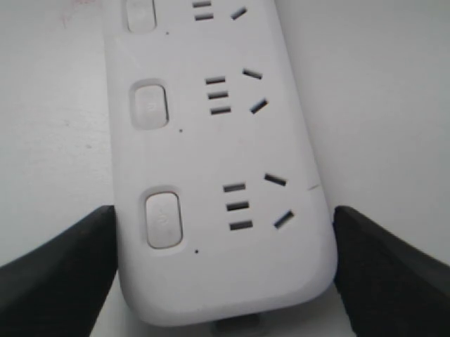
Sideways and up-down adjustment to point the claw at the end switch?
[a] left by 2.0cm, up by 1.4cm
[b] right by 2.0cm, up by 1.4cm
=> [a]
